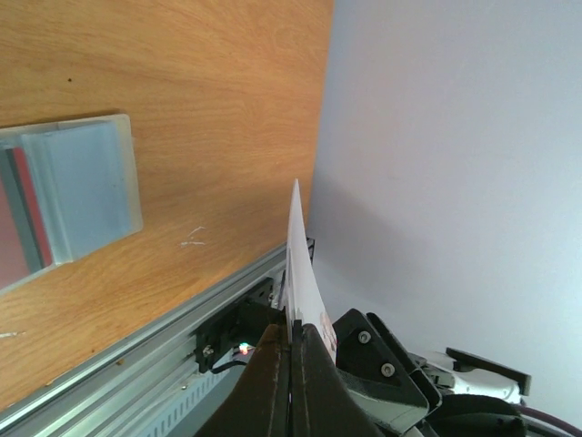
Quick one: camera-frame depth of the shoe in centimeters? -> I don't see any shoe in this image.
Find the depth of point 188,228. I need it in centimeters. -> About 40.1 cm from the camera.
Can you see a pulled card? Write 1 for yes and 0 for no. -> 1
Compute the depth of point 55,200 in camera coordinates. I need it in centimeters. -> 24.6 cm.
